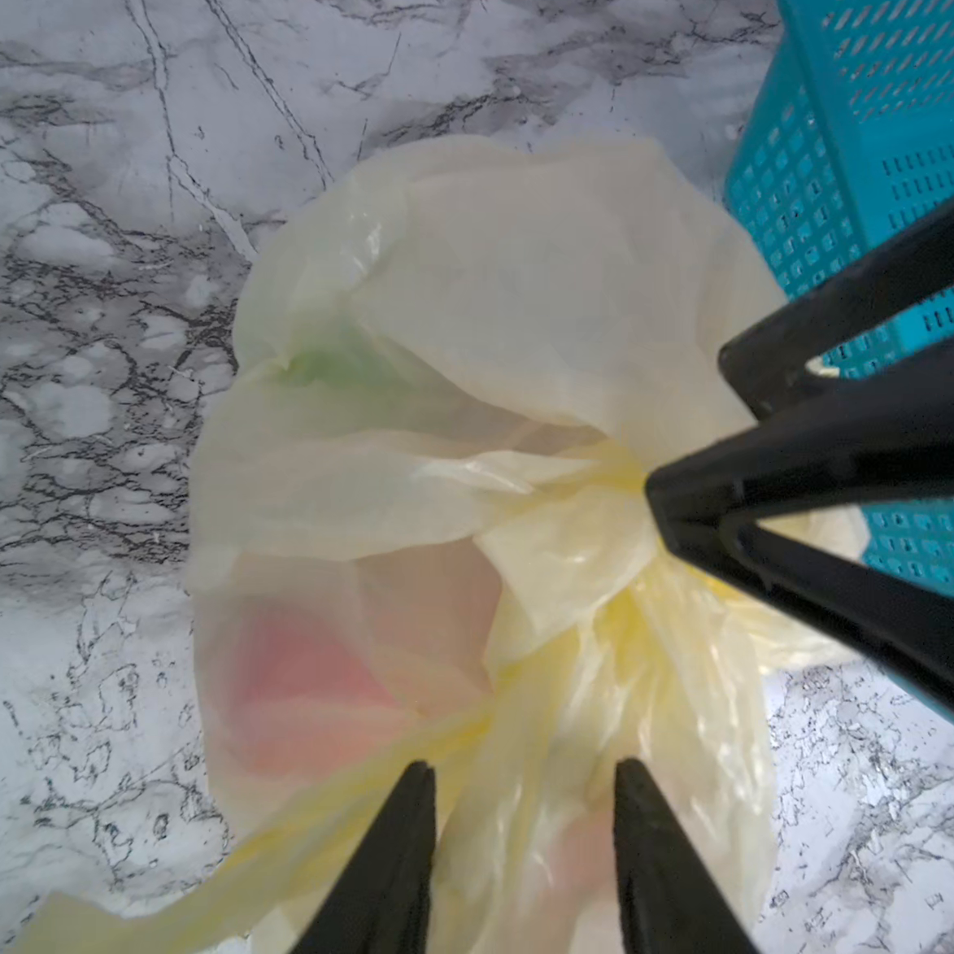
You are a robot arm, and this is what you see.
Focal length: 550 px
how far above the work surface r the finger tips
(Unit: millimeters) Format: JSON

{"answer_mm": 158}

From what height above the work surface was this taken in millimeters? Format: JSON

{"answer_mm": 255}

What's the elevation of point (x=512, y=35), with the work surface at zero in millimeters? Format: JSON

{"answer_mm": 0}

